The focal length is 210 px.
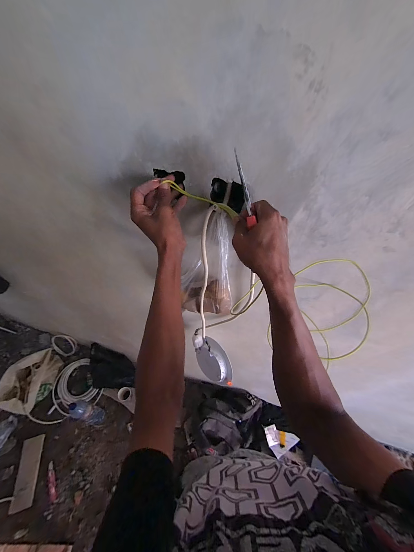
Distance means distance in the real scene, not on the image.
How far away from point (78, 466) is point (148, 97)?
1.642 m

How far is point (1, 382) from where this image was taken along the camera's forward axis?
3.804ft

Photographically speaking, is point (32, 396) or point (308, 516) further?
point (32, 396)

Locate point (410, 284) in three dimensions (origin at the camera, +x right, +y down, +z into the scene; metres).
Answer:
(0.371, 0.016, 0.377)

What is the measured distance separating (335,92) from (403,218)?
199 mm

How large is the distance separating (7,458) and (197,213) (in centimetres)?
172.0

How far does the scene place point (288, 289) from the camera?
0.284 meters

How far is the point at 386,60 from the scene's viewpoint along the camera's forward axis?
0.661 ft

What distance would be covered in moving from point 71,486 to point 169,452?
132.1 centimetres

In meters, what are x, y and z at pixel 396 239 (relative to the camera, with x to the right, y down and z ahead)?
(0.295, -0.057, 0.322)

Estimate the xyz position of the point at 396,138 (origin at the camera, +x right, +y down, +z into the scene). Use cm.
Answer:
(22.0, -15.9, 24.1)

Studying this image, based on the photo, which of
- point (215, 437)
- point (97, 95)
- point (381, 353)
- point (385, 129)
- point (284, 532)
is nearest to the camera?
point (284, 532)

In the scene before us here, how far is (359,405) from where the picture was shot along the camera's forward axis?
86.5 centimetres

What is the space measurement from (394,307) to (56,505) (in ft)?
5.344

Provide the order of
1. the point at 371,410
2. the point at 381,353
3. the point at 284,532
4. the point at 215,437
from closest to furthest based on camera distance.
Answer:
the point at 284,532, the point at 381,353, the point at 371,410, the point at 215,437

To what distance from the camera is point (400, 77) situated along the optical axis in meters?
0.206

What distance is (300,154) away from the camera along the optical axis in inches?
11.02

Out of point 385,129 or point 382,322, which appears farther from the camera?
point 382,322

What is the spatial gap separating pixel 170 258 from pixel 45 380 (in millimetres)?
1471

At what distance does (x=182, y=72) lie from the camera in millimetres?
256

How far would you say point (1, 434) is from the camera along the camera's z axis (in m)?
1.107

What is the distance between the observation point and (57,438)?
115.4cm

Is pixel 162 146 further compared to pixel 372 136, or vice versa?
pixel 162 146
